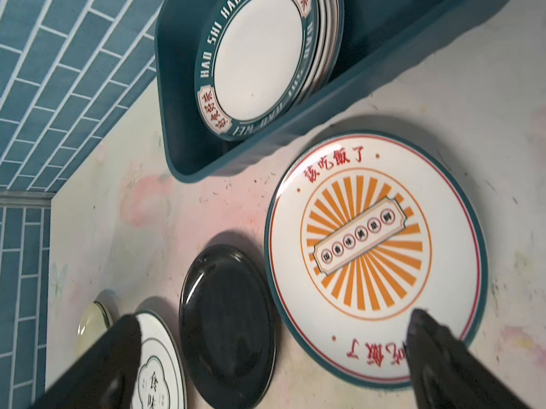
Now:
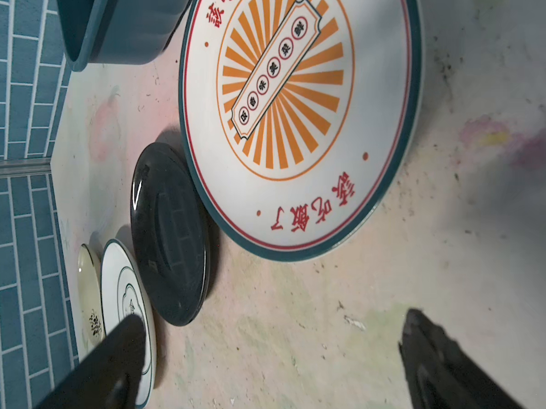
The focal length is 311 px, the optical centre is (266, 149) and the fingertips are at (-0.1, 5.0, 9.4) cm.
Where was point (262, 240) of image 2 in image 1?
[338, 363]
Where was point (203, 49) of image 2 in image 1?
[295, 192]
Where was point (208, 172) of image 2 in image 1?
[286, 289]
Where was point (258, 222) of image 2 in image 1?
[333, 346]
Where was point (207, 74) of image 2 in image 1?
[295, 211]
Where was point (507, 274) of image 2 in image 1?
out of view
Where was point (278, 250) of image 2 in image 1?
[355, 376]
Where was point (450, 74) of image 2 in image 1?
[497, 292]
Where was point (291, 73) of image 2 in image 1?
[377, 244]
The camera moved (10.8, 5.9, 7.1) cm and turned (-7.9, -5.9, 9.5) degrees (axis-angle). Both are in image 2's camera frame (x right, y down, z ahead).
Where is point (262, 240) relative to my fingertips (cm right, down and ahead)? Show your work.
Same point in image 1: (338, 363)
Lens distortion: small
Without the rotation = (338, 363) rotated by (7.9, 5.9, -9.5) degrees = (395, 295)
Parallax in x = 395 − 262 = 133 px
Pixels from centre = 395 − 266 = 129 px
Depth = (focal length × move right − pixels from centre × move ahead) ÷ parallax = (311 × 10.8 − 129 × 7.1) ÷ 133 = (3358.8 − 915.9) ÷ 133 = 2442.9 ÷ 133 = 18.4 cm
Right of the camera ≈ -0.3 cm
Down from the camera ≈ 5.0 cm
Offset = (right, down, depth) − fingertips = (-0.3, 5.0, 18.4) − (-0.1, 5.0, 9.4) = (-0.2, 0.0, 9.0) cm
Would closing now pinch that exact spot? no
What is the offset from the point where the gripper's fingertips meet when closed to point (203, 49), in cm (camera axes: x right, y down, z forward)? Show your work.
Same point in image 1: (295, 192)
Lens distortion: small
Without the rotation = (295, 192) rotated by (7.9, 5.9, -9.5) degrees = (330, 141)
Parallax in x = 330 − 203 = 127 px
Pixels from centre = 330 − 266 = 64 px
Depth = (focal length × move right − pixels from centre × move ahead) ÷ parallax = (311 × 10.8 − 64 × 7.1) ÷ 127 = (3358.8 − 454.4) ÷ 127 = 2904.4 ÷ 127 = 22.9 cm
Right of the camera ≈ -4.7 cm
Down from the camera ≈ -6.9 cm
Offset = (right, down, depth) − fingertips = (-4.7, -6.9, 22.9) − (-0.1, 5.0, 9.4) = (-4.6, -11.9, 13.5) cm
Would closing now pinch that exact spot? no
